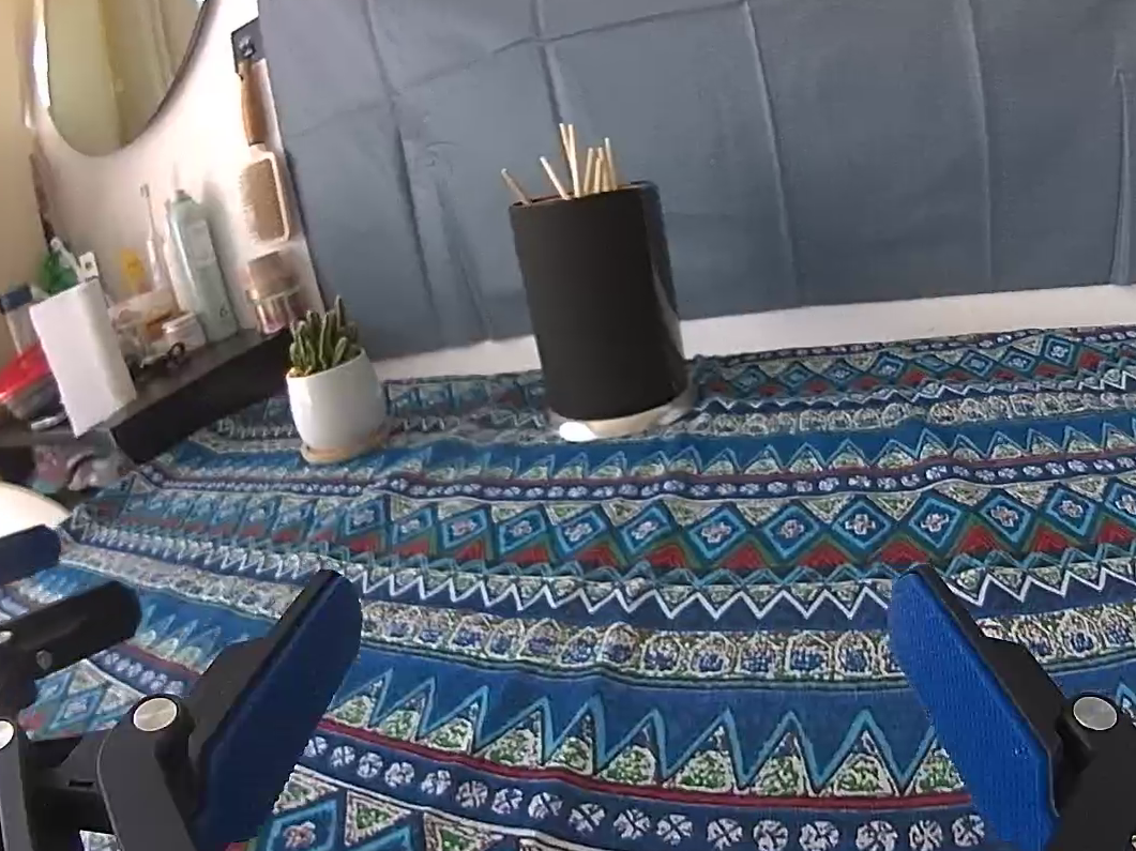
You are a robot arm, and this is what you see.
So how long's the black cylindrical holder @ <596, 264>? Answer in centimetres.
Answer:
15.0 centimetres
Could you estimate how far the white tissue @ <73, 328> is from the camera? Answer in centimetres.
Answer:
52.3 centimetres
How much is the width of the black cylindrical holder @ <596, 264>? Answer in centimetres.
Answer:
10.0 centimetres
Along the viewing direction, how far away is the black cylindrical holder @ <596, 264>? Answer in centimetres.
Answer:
42.2 centimetres
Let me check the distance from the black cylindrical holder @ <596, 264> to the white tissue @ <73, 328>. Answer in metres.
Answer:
0.573 metres
